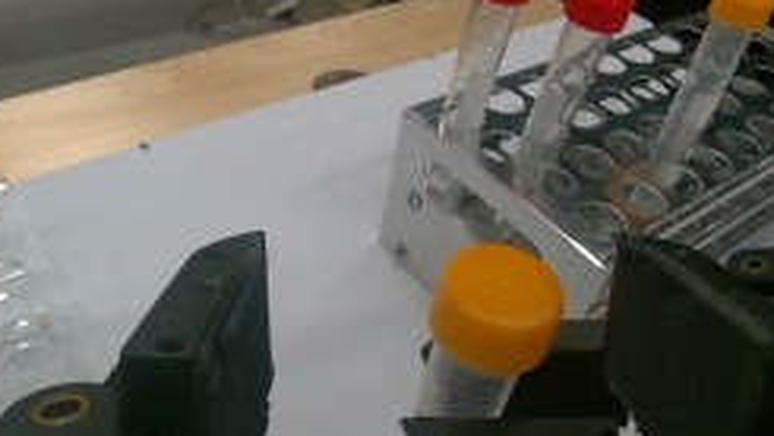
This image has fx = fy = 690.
What's the minimum gripper opening that fits around the orange cap at 497,311 in inches?
0.8in
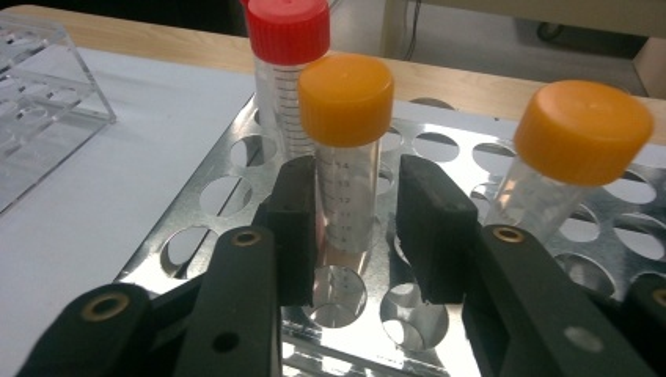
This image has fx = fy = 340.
What's the minimum gripper opening that fits around the bright orange cap at 346,82?
A: 1.7in B: 0.8in
B
